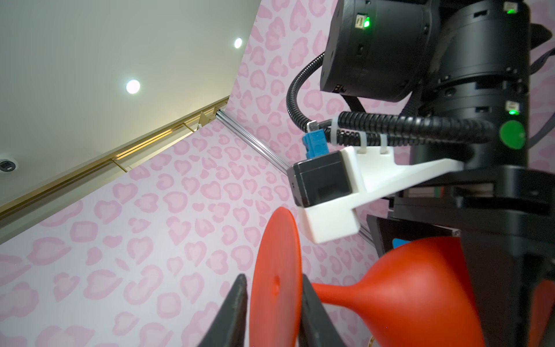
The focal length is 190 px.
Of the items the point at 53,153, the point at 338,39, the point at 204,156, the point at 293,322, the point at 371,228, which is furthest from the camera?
the point at 53,153

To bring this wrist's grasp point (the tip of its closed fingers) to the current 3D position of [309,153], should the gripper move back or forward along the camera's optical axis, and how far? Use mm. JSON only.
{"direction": "forward", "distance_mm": 31}

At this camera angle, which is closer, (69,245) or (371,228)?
(371,228)

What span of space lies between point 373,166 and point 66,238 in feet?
2.105

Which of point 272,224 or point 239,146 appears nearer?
point 272,224

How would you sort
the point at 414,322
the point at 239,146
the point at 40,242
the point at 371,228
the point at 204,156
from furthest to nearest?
the point at 239,146 > the point at 204,156 > the point at 40,242 > the point at 371,228 > the point at 414,322

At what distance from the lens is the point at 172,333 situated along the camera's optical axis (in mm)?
431

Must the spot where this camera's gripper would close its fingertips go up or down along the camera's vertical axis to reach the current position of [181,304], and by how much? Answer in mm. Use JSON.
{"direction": "down", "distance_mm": 245}

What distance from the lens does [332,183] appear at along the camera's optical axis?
0.345ft

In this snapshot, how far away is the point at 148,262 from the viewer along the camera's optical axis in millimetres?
488

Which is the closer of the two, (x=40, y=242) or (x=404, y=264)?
(x=404, y=264)

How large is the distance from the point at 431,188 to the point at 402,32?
8.8cm

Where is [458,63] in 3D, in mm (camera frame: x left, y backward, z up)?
(-109, -112, 59)

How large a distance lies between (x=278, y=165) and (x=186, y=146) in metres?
0.385

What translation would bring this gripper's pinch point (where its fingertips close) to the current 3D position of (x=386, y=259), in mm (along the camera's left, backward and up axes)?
(-67, -16, 5)

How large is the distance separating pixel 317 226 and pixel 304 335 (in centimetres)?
4.5

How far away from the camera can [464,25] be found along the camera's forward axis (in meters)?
0.115

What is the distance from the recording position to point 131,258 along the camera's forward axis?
479 mm

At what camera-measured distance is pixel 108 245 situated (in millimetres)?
472

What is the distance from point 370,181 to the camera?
10.8cm

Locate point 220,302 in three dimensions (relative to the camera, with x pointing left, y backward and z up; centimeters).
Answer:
(12.7, -50.2, -31.2)

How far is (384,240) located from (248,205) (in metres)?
0.582

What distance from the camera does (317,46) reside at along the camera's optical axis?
24.49 inches

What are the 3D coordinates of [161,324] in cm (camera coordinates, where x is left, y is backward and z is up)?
(24.2, -43.4, -31.5)

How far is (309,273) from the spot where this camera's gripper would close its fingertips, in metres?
0.628

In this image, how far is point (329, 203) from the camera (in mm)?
104

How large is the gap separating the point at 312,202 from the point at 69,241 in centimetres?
60.7
